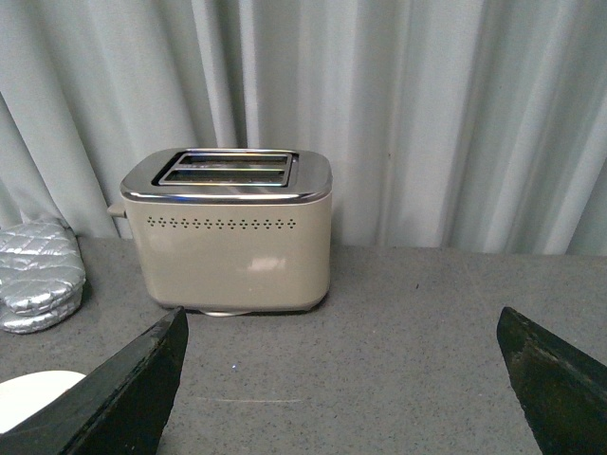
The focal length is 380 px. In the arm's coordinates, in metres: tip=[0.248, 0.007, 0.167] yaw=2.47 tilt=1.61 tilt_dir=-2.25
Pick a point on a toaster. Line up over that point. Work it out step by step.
Toaster: pixel (230, 223)
Spot straight below the gripper: below the image
Gap right in the image ~ -0.094 m
Gap up in the image ~ 0.301 m
Image right, in the arm's axes = (cos(yaw), sin(yaw)) = (cos(2.47), sin(2.47)) = (-0.783, 0.622)
Image up, in the arm's axes = (-sin(yaw), cos(yaw)) = (-0.622, -0.783)
Move = gap right * image right + gap up * image up = -0.094 * (-0.783, 0.622) + 0.301 * (-0.622, -0.783) = (-0.114, -0.294) m
New position = tip + move = (0.248, 0.007) + (-0.114, -0.294) = (0.134, -0.287) m
Distance to move = sqrt((-0.114)**2 + (-0.294)**2) = 0.315 m
Lined up before the move (within 0.02 m)? 0.315 >= 0.02, so no
